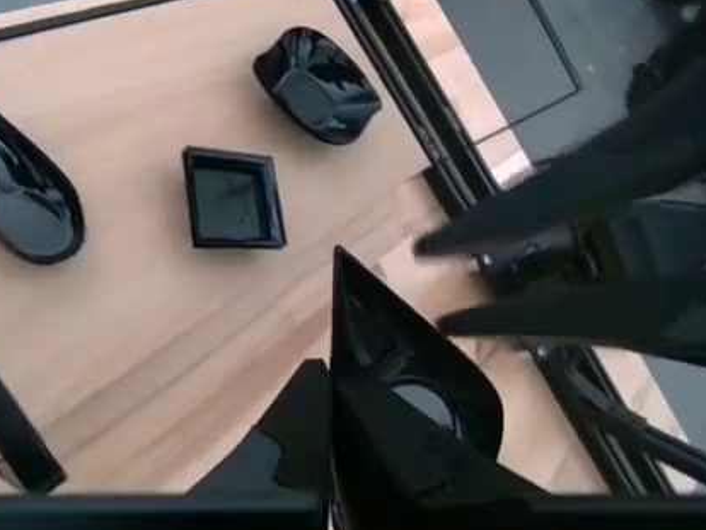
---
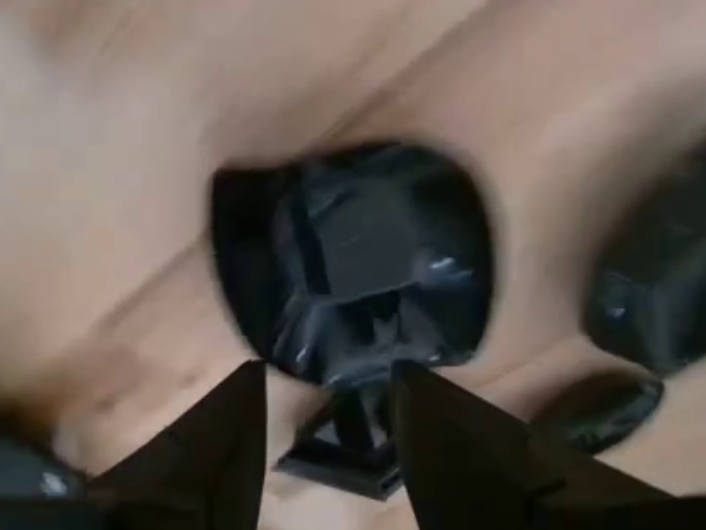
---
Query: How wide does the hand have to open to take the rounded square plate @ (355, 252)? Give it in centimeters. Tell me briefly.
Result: 8.1 centimeters or so.
